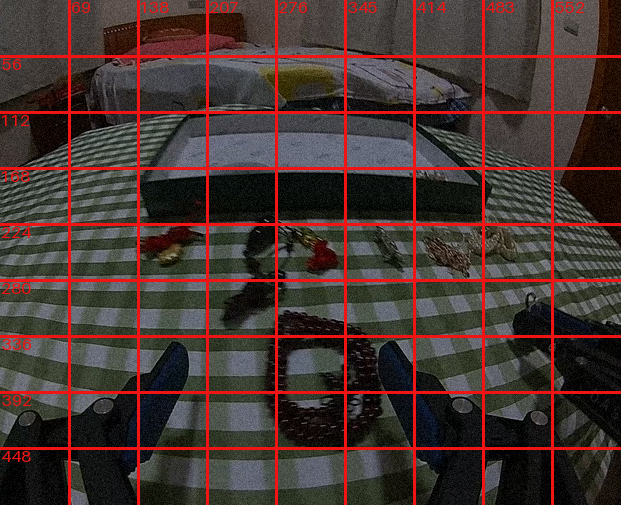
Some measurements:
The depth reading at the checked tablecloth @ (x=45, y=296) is 15 cm.
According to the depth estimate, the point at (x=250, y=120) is 38 cm from the camera.
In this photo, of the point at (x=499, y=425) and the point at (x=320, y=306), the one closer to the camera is the point at (x=499, y=425).
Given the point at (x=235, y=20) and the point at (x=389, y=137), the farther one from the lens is the point at (x=235, y=20).
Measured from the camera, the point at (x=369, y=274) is 20 cm away.
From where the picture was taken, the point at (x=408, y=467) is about 10 cm away.
